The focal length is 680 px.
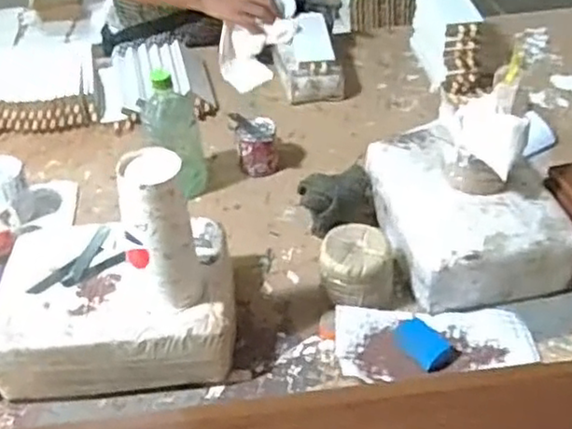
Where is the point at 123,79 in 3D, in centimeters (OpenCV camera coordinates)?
(-30.4, -25.2, 125.8)

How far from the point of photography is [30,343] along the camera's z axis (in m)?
0.718

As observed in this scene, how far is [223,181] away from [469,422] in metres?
0.629

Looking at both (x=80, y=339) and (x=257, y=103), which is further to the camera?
(x=257, y=103)

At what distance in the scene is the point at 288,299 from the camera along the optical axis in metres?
0.899

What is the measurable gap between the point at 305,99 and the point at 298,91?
0.067ft

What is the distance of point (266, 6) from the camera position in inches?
50.68

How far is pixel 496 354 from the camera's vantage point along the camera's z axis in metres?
0.811

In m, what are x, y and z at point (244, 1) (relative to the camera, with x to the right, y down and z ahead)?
(-0.077, -0.402, 1.272)

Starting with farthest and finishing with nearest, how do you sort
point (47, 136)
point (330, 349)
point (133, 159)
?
point (47, 136) → point (330, 349) → point (133, 159)

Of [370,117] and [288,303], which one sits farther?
[370,117]

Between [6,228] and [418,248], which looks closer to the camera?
[418,248]

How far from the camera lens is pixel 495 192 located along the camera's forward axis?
2.870 feet

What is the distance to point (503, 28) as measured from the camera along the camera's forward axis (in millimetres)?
1479

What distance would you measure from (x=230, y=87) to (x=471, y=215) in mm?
644

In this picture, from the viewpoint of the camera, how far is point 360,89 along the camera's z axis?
1299 millimetres

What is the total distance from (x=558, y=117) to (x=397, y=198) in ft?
1.641

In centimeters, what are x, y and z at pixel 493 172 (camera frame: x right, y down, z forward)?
(26.0, -5.3, 85.5)

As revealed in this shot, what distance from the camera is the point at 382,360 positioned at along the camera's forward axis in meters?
0.816

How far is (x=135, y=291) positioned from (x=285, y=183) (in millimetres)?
405

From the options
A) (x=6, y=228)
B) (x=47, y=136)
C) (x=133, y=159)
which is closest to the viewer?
(x=133, y=159)

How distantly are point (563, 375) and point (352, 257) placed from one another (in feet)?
0.936

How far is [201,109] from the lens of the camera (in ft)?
4.033
